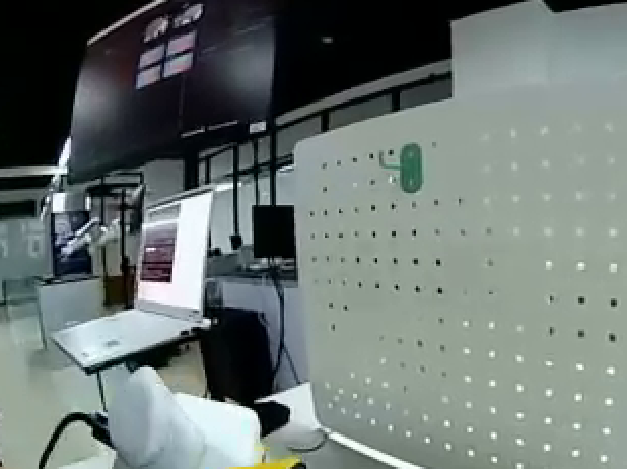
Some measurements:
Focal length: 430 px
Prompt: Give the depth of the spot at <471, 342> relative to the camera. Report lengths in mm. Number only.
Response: 336

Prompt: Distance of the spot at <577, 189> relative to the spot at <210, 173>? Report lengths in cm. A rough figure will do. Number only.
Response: 650

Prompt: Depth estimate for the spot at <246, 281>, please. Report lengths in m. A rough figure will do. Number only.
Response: 2.90

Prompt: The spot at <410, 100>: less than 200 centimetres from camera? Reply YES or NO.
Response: NO

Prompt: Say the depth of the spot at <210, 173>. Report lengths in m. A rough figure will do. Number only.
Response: 6.43

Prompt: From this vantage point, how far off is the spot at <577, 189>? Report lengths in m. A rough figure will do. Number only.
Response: 0.26

